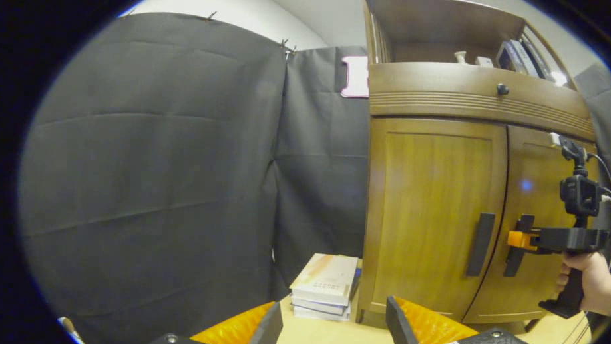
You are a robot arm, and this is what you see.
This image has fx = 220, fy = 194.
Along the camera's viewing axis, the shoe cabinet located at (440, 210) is 35.0 cm out.
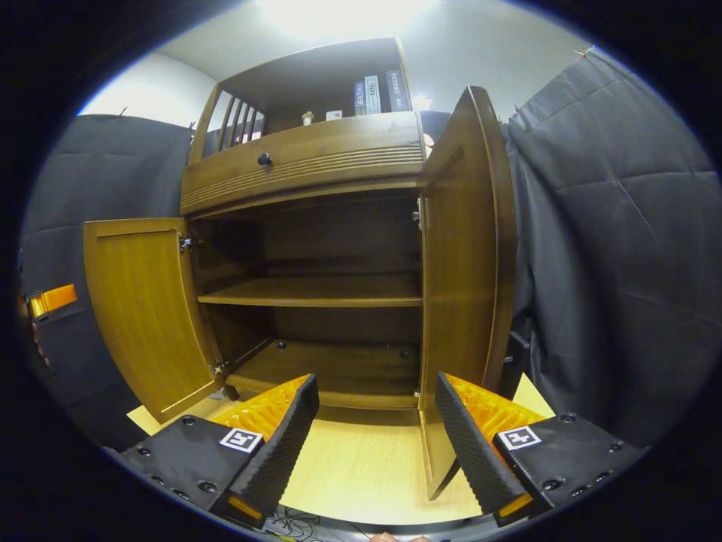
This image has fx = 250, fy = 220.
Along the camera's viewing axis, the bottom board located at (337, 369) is 66.9 cm out.
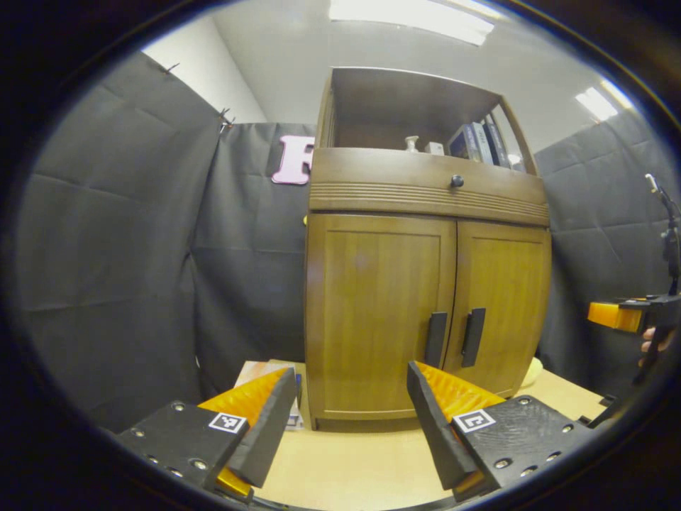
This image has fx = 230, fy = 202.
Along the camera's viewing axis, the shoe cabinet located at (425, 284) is 40.2 cm out.
